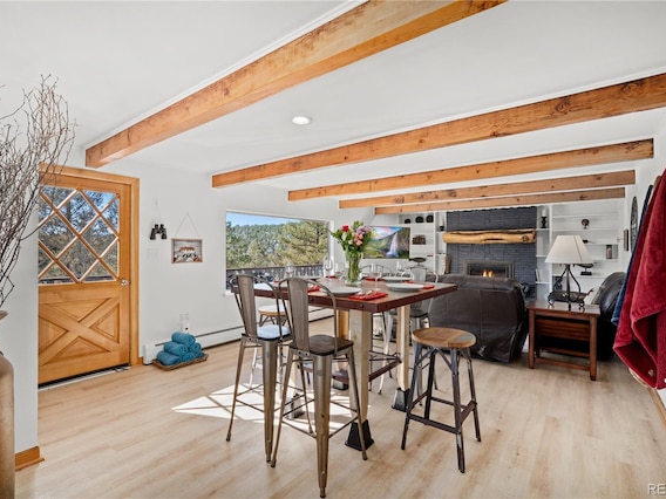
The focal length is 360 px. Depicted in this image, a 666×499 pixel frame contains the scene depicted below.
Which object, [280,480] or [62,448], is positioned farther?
[62,448]

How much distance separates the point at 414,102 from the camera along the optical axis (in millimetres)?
2421

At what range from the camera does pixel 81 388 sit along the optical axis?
3.41 m

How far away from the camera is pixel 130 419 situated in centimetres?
277

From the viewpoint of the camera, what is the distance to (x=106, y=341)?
12.7ft

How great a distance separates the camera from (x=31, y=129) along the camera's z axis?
119 inches

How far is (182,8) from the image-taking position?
1538 millimetres

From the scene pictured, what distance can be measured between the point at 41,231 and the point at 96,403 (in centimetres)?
165

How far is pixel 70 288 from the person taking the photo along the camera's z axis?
3635mm

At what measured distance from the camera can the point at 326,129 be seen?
2.98 m

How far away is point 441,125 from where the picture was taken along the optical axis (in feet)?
9.20

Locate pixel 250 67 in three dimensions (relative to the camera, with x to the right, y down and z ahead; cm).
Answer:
(-43, -95, 192)

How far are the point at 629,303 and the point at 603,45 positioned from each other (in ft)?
5.29

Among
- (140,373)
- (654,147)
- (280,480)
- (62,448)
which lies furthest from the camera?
(140,373)

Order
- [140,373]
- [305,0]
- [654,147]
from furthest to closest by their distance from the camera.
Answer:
[140,373]
[654,147]
[305,0]

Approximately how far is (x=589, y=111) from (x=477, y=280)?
203 cm

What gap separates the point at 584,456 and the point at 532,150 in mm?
2640

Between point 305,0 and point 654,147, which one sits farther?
point 654,147

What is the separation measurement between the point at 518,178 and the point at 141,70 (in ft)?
15.1

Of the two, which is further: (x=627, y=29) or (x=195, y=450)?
(x=195, y=450)

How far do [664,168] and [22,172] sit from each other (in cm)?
404

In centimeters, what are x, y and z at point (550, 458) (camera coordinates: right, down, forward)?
(131, 126, 214)

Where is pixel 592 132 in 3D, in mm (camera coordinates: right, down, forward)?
(2190, -983, 2976)
